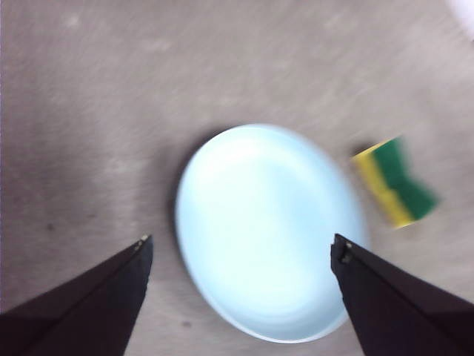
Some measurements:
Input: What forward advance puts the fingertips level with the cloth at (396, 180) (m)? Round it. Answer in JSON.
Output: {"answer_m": 0.27}
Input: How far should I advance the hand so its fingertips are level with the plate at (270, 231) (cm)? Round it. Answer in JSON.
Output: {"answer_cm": 18}
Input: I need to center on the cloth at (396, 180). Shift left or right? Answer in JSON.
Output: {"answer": "right"}
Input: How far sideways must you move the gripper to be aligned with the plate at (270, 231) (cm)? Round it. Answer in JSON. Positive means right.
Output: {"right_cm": 3}
